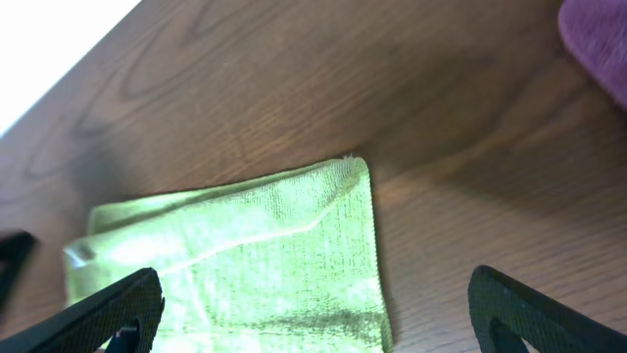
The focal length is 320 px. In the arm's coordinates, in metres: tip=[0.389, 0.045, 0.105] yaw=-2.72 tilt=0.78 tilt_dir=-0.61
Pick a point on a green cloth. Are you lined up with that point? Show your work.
Green cloth: pixel (258, 246)
Where the gripper would land if lowered straight down: (396, 268)
Error right in the image ≈ -0.103 m
Error up in the image ≈ 0.013 m
Image right, in the arm's axes = (cos(yaw), sin(yaw)) = (cos(-2.72), sin(-2.72)) = (-0.912, -0.409)
Image up, in the arm's axes = (-sin(yaw), cos(yaw)) = (0.409, -0.912)
Move = error right * image right + error up * image up = -0.103 * (-0.912, -0.409) + 0.013 * (0.409, -0.912) = (0.099, 0.030) m
Goal = tip + move = (0.389, 0.045) + (0.099, 0.030) = (0.488, 0.075) m
Distance to move = sqrt(0.099^2 + 0.030^2) = 0.103 m
Lined up (within 0.02 m)? 0.103 >= 0.02, so no
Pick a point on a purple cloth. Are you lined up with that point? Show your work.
Purple cloth: pixel (593, 19)
Where the gripper would land if lowered straight down: (396, 268)
Error right in the image ≈ 0.113 m
Error up in the image ≈ 0.132 m
Image right, in the arm's axes = (cos(yaw), sin(yaw)) = (cos(-2.72), sin(-2.72)) = (-0.912, -0.409)
Image up, in the arm's axes = (-sin(yaw), cos(yaw)) = (0.409, -0.912)
Move = error right * image right + error up * image up = 0.113 * (-0.912, -0.409) + 0.132 * (0.409, -0.912) = (-0.049, -0.167) m
Goal = tip + move = (0.389, 0.045) + (-0.049, -0.167) = (0.340, -0.122) m
Distance to move = sqrt((-0.049)^2 + (-0.167)^2) = 0.174 m
Lined up (within 0.02 m)? 0.174 >= 0.02, so no
